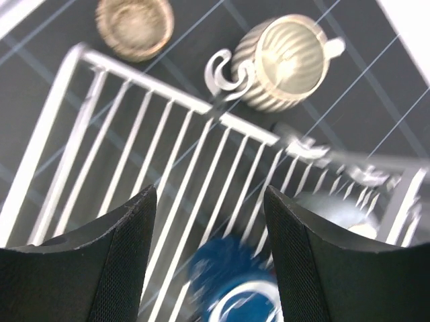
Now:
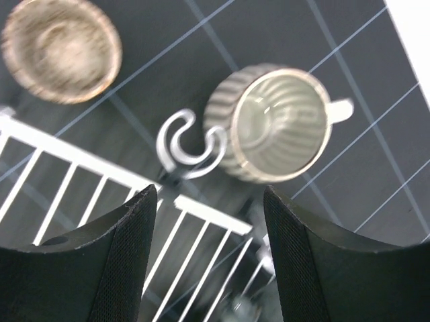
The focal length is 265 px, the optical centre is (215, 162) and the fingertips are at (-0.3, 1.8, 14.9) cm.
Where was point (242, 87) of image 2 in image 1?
[260, 31]
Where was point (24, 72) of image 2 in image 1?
[111, 36]
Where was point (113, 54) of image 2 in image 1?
[167, 20]
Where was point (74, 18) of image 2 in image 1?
[136, 1]
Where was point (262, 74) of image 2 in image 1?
[272, 21]
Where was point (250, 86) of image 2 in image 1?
[265, 30]
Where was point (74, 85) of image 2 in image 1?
[140, 47]
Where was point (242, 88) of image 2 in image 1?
[259, 32]
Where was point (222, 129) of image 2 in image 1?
[249, 63]
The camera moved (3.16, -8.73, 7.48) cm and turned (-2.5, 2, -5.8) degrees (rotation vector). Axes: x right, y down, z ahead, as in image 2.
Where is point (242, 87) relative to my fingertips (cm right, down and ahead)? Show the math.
Match in image 1: (260, 31)
Lens distortion: small
With the camera's turn undone = (260, 31) rotated by (2.5, -2, 5.8) degrees = (265, 22)
Shift in y = 22 - 87 = -65 px
Pixels from centre = 22 - 162 = -140 px
Depth = (focal length * move down - pixels from centre * move ahead) / shift = (265 * (-8.73) - (-140) * 7.48) / (-65) = (-2313.45 - (-1047.2)) / (-65) = -1266.25 / (-65) = 19.5 cm
Right of the camera = (x - centre x) * depth / focal length = (242 - 215) * 19.5 / 265 = 2.0 cm
Down from the camera = (y - centre y) * depth / focal length = (87 - 162) * 19.5 / 265 = -5.5 cm
Offset = (right, down, depth) - fingertips = (2.0, -5.5, 19.5) - (-0.3, 1.8, 14.9) = (2.3, -7.3, 4.6) cm
If I closed now, would that point be between the fingertips? no
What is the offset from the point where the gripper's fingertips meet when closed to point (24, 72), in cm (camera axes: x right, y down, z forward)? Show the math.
Match in image 1: (111, 36)
Lens distortion: small
With the camera's turn undone = (111, 36) rotated by (2.5, -2, 5.8) degrees = (112, 9)
Shift in x = 112 - 24 = 88 px
Pixels from centre = 112 - 215 = -103 px
Depth = (focal length * move right - pixels from centre * move ahead) / shift = (265 * 3.16 - (-103) * 7.48) / 88 = (837.4 - (-770.44)) / 88 = 1607.84 / 88 = 18.3 cm
Right of the camera ~ -13.4 cm
Down from the camera ~ -6.4 cm
Offset = (right, down, depth) - fingertips = (-13.4, -6.4, 18.3) - (-0.3, 1.8, 14.9) = (-13.1, -8.2, 3.4) cm
If I closed now, would that point be between the fingertips? no
